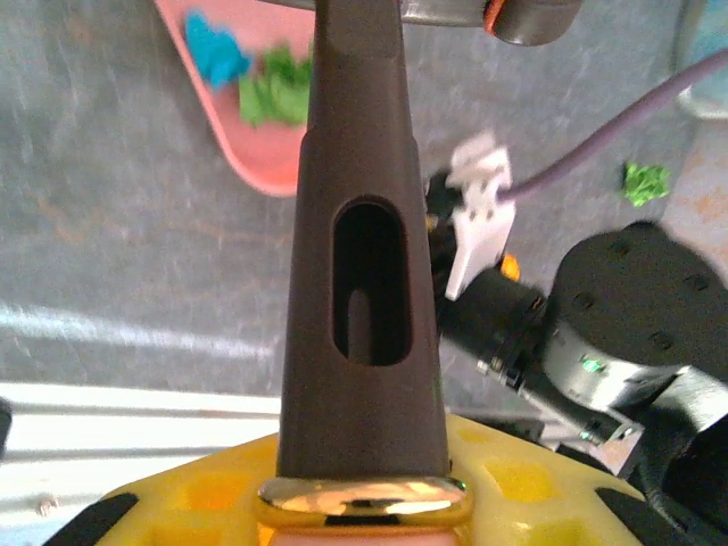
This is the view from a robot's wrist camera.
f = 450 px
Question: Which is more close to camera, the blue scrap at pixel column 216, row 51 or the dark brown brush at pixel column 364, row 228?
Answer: The dark brown brush.

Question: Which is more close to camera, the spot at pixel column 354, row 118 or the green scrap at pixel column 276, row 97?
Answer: The spot at pixel column 354, row 118.

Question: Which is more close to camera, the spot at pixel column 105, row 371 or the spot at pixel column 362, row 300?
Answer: The spot at pixel column 362, row 300.

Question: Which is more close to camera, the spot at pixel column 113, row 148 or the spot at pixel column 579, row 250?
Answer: The spot at pixel column 579, row 250.

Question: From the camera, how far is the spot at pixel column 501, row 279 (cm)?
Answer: 25.7 cm.

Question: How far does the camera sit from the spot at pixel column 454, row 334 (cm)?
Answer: 25.8 cm.

